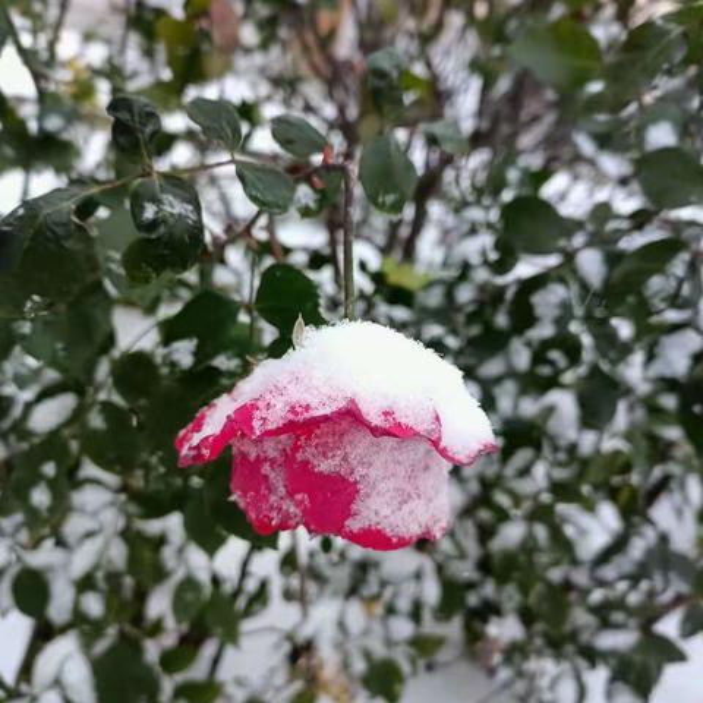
* **nearer of the surface at column 289, row 292 and the twig @ column 349, row 242:** The twig @ column 349, row 242.
* **distant one of the surface at column 90, row 299, the snow cap on flower:** The surface at column 90, row 299.
* **the twig @ column 349, row 242 to the snow cap on flower @ column 346, row 437 straight line:** 0.053 m.
* **estimated 3D distance, the surface at column 390, row 95 to the surface at column 90, row 299:** 0.126 m.
* **depth margin the surface at column 390, row 95 over the surface at column 406, row 384:** 0.137 m.
